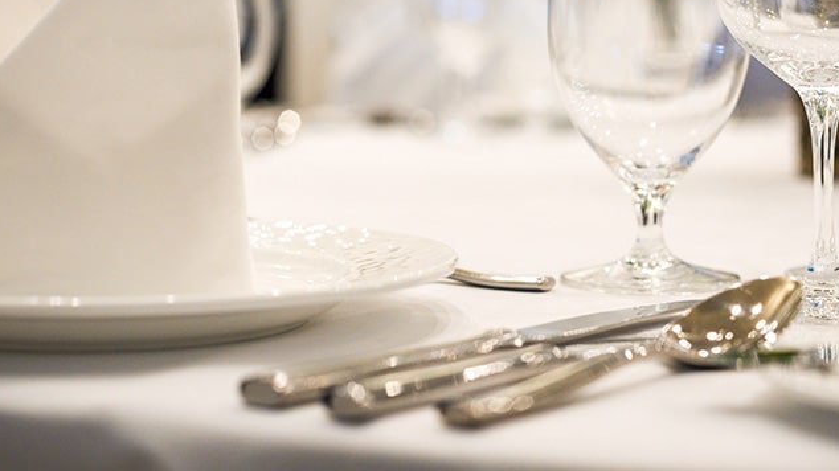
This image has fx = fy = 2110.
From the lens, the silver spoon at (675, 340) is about seventy-three centimetres away.
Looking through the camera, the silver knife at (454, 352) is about seventy centimetres away.
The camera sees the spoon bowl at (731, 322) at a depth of seventy-four centimetres.
